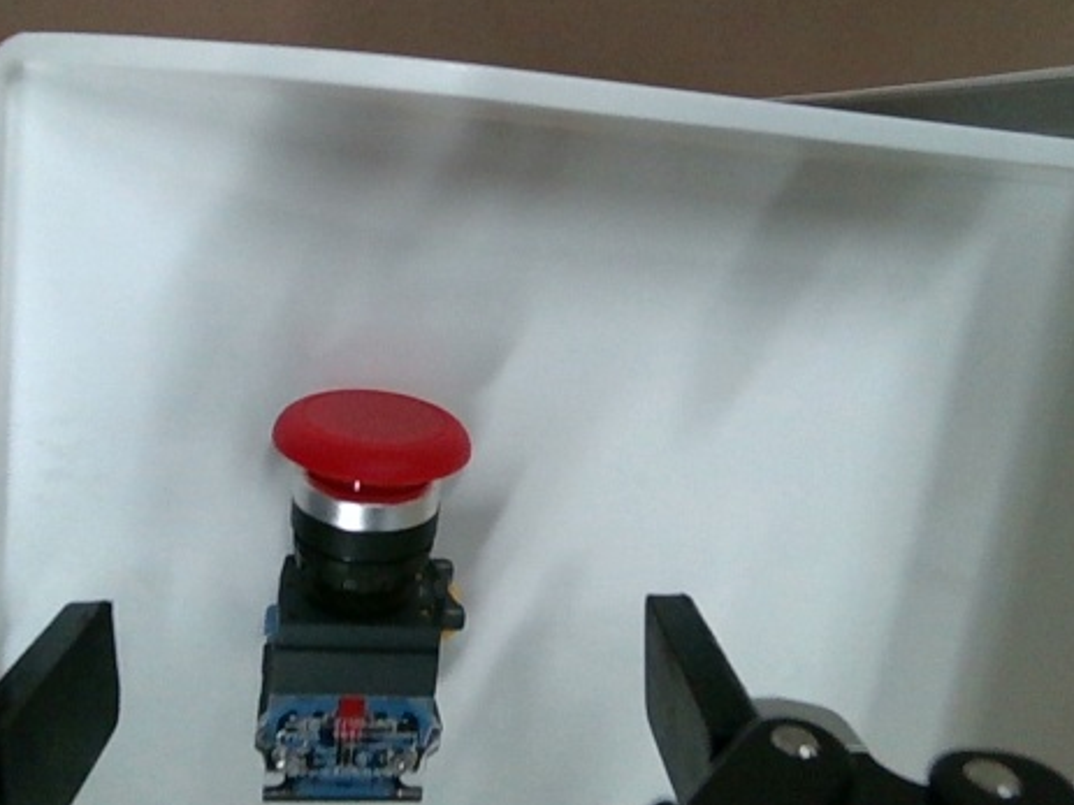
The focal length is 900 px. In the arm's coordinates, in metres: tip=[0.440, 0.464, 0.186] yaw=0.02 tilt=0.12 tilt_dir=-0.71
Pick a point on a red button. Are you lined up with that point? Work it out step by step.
Red button: pixel (365, 588)
Going straight down, the gripper lands at: (376, 562)
Error right in the picture ≈ -0.002 m
Error up in the picture ≈ -0.006 m
Picture right, in the arm's axes = (cos(yaw), sin(yaw)) = (cos(0.02), sin(0.02)) = (1.000, 0.020)
Picture up, in the arm's axes = (-sin(yaw), cos(yaw)) = (-0.020, 1.000)
Move = error right × picture right + error up × picture up = -0.002 × (1.000, 0.020) + (-0.006) × (-0.020, 1.000) = (-0.002, -0.006) m
Target = tip + move = (0.440, 0.464) + (-0.002, -0.006) = (0.438, 0.458) m
Length of the move = √((-0.002)² + (-0.006)²) = 0.006 m
Lined up (within 0.02 m)? 0.006 < 0.02, so yes
